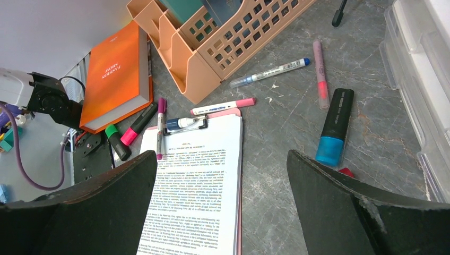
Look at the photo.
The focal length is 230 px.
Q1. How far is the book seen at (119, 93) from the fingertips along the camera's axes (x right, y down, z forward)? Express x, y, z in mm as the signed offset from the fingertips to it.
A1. (-223, -92, 344)

